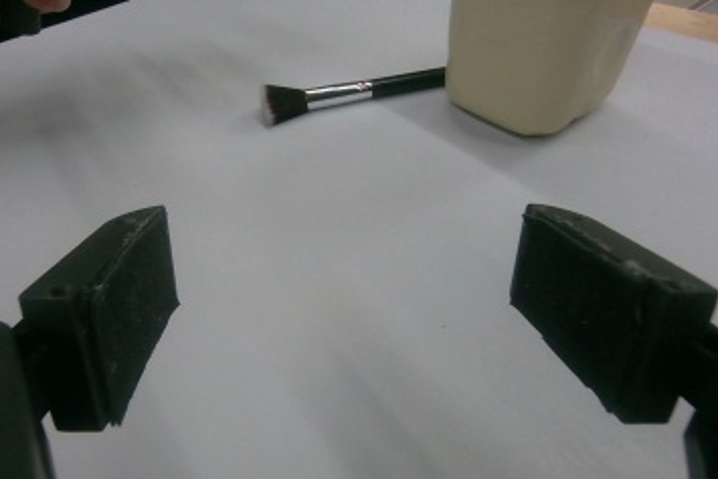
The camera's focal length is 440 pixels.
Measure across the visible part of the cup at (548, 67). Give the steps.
True size ~ 9.9 cm
Edges: (447, 67), (623, 67)
Apparent size = 623 - 447 = 176 px
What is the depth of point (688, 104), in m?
0.26
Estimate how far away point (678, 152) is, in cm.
23.4
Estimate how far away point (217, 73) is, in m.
0.37
